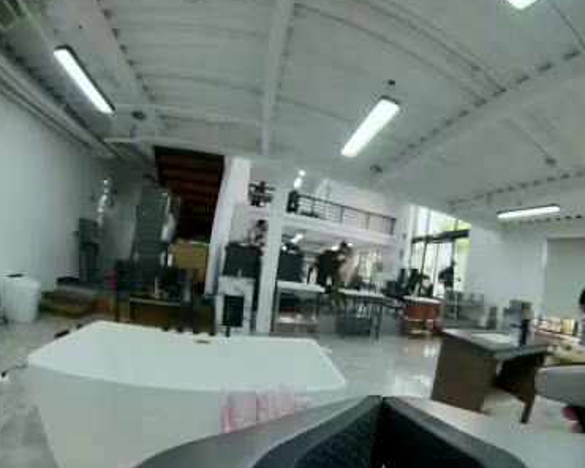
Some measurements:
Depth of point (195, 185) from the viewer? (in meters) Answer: 4.99 m
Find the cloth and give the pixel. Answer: (260, 407)
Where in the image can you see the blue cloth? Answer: not in this picture
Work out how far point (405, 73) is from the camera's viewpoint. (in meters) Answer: 1.89 m
